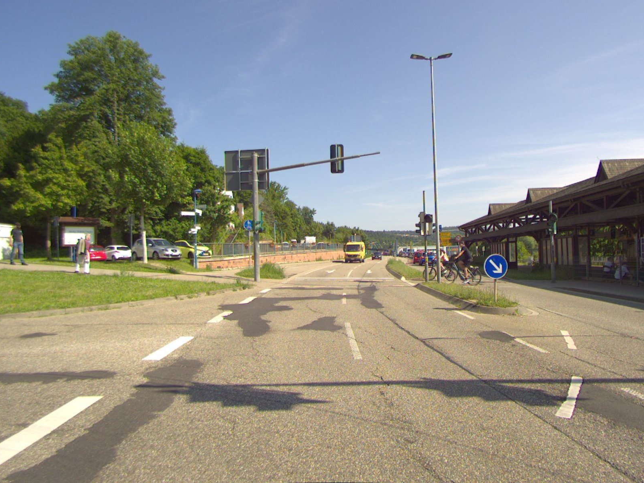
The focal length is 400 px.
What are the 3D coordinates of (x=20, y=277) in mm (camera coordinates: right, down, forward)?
(-9804, 1135, 13362)

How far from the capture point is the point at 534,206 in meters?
28.1

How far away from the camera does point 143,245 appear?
75.3 feet

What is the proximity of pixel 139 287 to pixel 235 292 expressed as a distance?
9.98 feet

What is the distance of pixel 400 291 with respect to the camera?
560 inches

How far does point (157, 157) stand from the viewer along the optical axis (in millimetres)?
22205

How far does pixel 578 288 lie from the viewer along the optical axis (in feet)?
47.7

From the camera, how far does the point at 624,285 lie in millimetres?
15743

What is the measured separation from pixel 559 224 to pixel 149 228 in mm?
40413

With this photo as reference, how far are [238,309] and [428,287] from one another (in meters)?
7.26

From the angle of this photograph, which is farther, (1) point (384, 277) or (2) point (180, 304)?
(1) point (384, 277)

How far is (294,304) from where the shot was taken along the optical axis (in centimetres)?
1088

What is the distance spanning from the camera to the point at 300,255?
50133 millimetres

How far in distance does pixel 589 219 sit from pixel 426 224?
9.42 m

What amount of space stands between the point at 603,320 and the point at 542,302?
2913 millimetres

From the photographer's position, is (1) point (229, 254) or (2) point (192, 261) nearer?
(2) point (192, 261)

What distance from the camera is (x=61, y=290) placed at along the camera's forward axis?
38.3 feet

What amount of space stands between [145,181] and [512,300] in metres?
19.1

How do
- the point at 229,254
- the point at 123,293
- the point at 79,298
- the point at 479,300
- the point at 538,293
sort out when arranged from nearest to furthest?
1. the point at 479,300
2. the point at 79,298
3. the point at 123,293
4. the point at 538,293
5. the point at 229,254

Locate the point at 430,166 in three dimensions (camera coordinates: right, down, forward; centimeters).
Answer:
(455, -301, 1639)

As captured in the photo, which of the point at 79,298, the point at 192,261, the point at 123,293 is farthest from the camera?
the point at 192,261

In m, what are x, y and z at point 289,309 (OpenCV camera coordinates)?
(-0.82, 1.66, 10.10)

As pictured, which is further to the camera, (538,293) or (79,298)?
(538,293)
